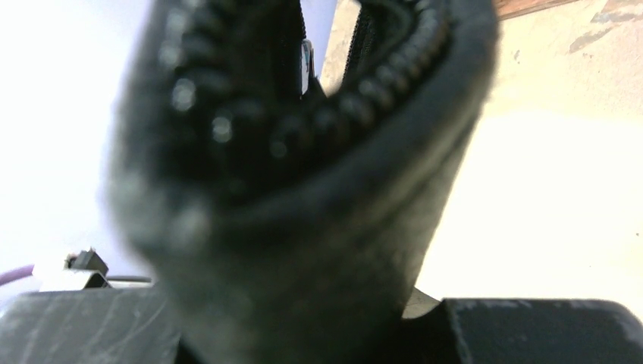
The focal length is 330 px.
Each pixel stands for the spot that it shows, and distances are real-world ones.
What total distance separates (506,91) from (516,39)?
59 millimetres

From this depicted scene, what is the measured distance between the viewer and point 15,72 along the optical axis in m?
0.534

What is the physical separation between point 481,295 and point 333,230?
1.193 ft

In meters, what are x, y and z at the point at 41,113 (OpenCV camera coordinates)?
(-0.491, -0.126, 0.558)

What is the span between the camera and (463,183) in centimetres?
39.4

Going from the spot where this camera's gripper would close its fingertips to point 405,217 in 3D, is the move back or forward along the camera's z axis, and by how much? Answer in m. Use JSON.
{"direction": "back", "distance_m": 0.092}

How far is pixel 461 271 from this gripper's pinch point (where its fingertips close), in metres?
0.288

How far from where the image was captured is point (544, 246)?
308 mm

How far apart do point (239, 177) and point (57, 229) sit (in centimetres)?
73.4

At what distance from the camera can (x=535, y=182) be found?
324 millimetres

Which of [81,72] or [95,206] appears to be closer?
[81,72]

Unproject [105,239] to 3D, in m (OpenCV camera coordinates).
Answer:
(-0.433, 0.103, 0.636)

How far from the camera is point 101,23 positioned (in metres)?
0.577

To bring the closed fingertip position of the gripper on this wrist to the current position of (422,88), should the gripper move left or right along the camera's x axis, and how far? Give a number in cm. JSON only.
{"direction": "right", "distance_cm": 1.8}

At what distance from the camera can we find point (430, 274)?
1.359ft

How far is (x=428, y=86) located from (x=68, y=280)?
231 millimetres

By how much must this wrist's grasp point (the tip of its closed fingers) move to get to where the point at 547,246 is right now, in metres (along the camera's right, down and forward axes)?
(0.208, 0.030, 0.158)

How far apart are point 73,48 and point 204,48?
0.700 meters

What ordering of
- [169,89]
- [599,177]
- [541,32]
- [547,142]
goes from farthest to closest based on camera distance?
[541,32]
[547,142]
[599,177]
[169,89]

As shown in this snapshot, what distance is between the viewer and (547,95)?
12.87 inches

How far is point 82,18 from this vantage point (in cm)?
56.3

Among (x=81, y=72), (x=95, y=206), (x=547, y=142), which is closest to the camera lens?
(x=547, y=142)

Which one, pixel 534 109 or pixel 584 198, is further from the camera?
pixel 534 109

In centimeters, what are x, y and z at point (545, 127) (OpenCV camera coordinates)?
(21.6, -5.8, 32.3)

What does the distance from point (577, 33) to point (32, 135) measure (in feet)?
2.579

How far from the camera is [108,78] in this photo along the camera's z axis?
596 millimetres
